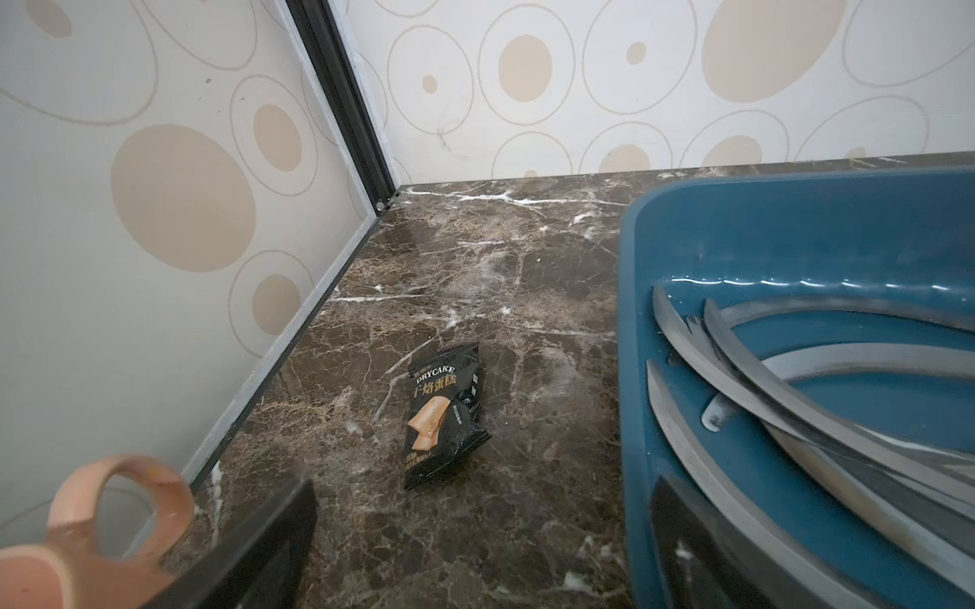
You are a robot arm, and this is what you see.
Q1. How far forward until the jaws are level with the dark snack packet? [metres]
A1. 0.072 m

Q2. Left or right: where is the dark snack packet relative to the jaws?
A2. left

